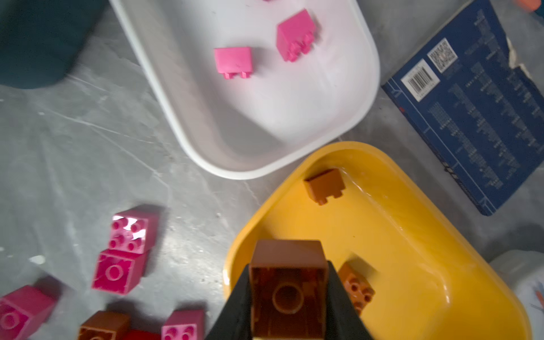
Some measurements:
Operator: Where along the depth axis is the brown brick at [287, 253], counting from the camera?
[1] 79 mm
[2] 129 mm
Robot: 1
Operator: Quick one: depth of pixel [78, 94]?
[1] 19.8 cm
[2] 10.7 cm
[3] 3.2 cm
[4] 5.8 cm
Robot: 1
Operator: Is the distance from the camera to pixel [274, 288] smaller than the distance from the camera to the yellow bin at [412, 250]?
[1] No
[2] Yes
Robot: 2
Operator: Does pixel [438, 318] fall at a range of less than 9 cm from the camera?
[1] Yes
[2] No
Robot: 2
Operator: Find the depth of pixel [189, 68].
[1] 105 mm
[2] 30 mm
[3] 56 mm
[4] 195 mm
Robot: 4
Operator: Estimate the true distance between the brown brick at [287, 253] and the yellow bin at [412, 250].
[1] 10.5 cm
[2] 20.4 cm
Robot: 2
